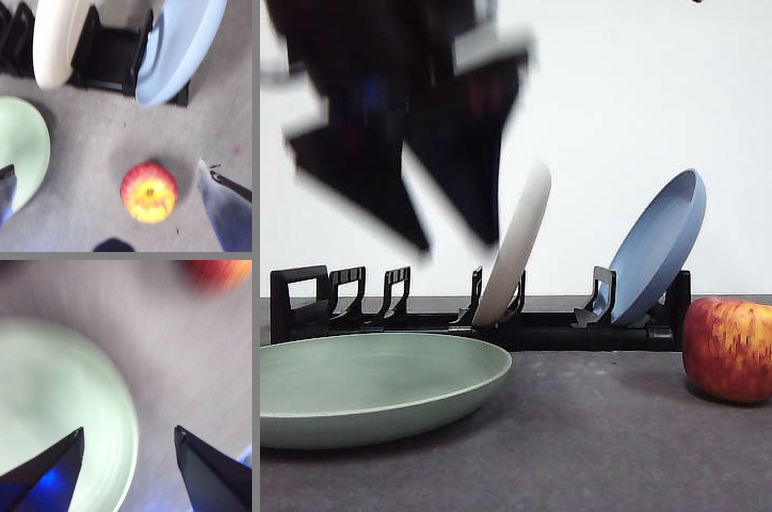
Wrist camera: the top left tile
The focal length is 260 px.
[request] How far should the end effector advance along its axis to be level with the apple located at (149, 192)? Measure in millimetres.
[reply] 140
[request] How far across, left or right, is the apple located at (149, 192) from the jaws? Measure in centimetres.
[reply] 4.7 to the right
